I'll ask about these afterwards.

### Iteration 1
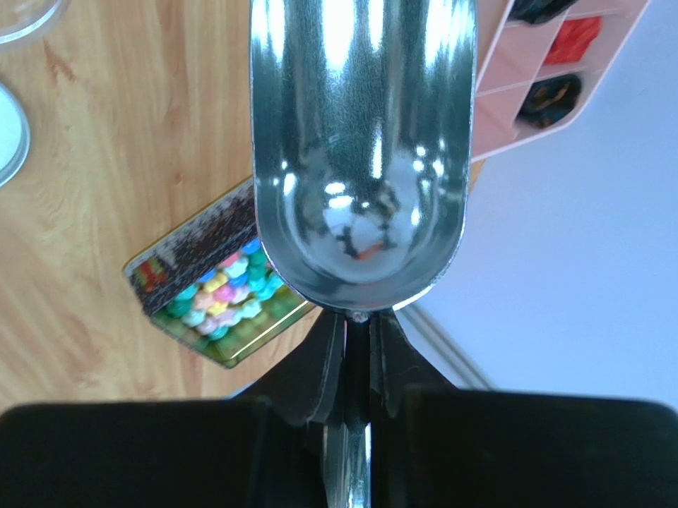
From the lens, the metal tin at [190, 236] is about 37.1 centimeters away.
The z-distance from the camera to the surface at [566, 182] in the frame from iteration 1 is 56.4 centimeters.

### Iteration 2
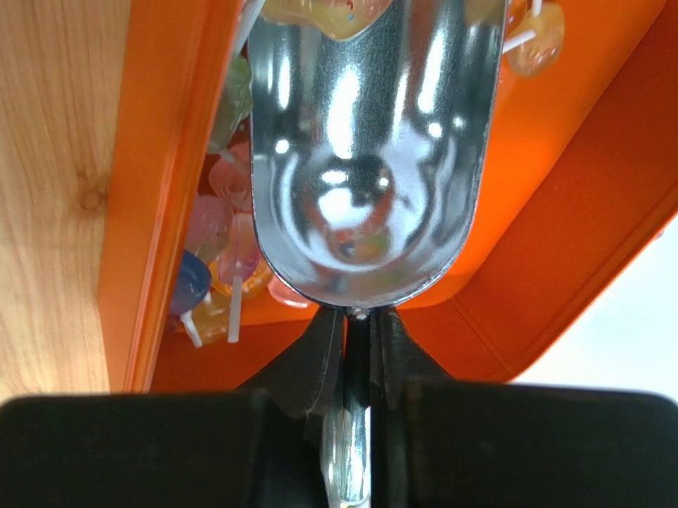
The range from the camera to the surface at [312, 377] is 8.0 centimeters.
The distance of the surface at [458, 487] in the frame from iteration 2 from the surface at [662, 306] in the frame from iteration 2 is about 66.6 centimeters.

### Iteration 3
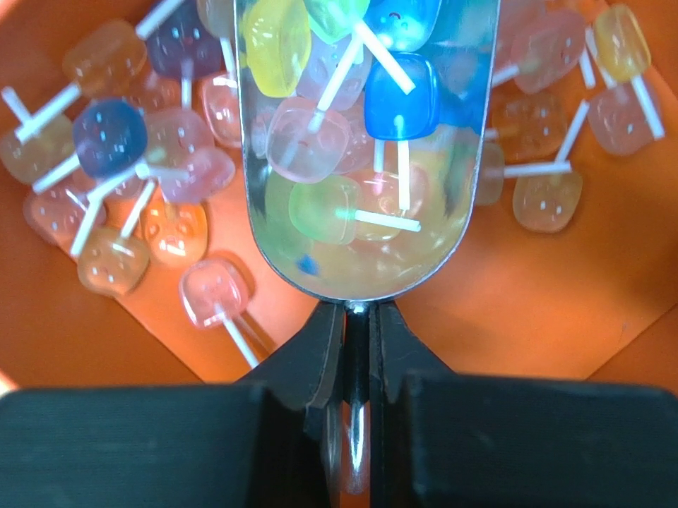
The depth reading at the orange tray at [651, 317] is 16.5 centimeters.
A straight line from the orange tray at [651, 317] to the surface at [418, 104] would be 13.1 centimeters long.
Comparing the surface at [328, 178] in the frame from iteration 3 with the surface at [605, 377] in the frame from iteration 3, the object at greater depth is the surface at [605, 377] in the frame from iteration 3.
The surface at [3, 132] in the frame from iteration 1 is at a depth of 24.9 centimeters.
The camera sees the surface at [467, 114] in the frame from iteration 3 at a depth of 10.7 centimeters.
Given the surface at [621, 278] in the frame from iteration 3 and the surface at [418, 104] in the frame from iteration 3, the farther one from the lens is the surface at [621, 278] in the frame from iteration 3.
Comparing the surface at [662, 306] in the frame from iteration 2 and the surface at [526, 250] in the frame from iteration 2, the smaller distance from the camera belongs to the surface at [526, 250] in the frame from iteration 2.
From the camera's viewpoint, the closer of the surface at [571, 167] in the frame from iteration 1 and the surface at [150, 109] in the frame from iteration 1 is the surface at [150, 109] in the frame from iteration 1.
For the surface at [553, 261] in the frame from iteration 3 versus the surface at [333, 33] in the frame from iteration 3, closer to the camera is the surface at [333, 33] in the frame from iteration 3.
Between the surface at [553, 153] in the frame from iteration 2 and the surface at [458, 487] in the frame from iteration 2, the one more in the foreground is the surface at [458, 487] in the frame from iteration 2.
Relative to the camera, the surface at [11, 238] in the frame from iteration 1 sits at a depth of 29.8 centimeters.
